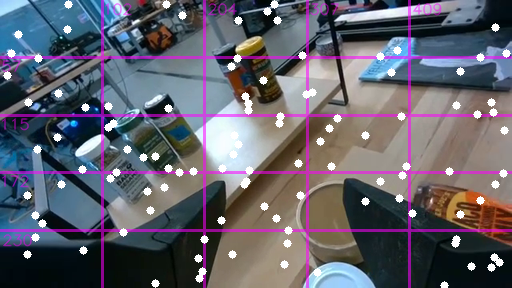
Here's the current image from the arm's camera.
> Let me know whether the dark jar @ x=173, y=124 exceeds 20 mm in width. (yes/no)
Yes.
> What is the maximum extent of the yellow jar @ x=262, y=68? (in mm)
113 mm.
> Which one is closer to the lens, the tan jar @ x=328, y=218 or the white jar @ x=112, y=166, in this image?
The tan jar.
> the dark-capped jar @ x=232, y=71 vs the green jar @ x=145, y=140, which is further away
The dark-capped jar.
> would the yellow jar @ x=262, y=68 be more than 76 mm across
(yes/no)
No.
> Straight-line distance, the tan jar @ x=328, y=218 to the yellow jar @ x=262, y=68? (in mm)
309 mm.
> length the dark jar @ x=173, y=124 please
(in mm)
105 mm.
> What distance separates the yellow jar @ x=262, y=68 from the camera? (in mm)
440 mm.
